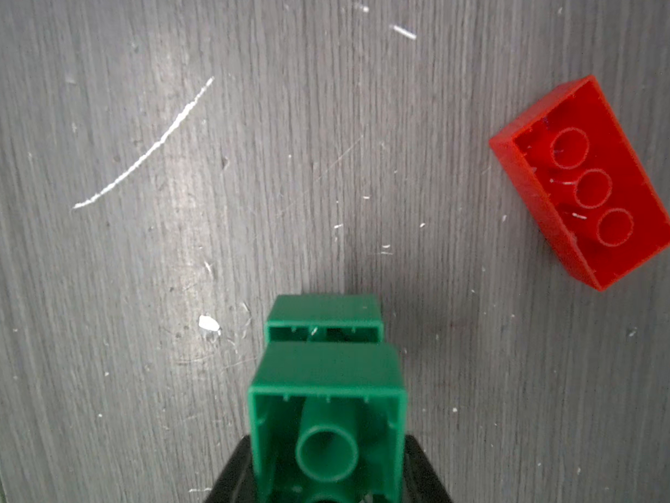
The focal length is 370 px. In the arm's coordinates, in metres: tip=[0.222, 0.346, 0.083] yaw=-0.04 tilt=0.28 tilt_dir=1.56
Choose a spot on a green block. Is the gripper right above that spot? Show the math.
Green block: at (327, 368)
Where the gripper would land: (339, 453)
Offset right in the picture ≈ -0.002 m
Offset up in the picture ≈ 0.028 m
Picture right, in the arm's axes = (cos(yaw), sin(yaw)) = (cos(-0.04), sin(-0.04)) = (0.999, -0.040)
Picture up, in the arm's axes = (-sin(yaw), cos(yaw)) = (0.040, 0.999)
Move = offset right × picture right + offset up × picture up = -0.002 × (0.999, -0.040) + 0.028 × (0.040, 0.999) = (-0.001, 0.028) m
Goal = tip + move = (0.222, 0.346) + (-0.001, 0.028) = (0.221, 0.374) m
Distance to move = √((-0.001)² + 0.028²) = 0.028 m
Lined up (within 0.02 m)? 0.028 ≥ 0.02, so no
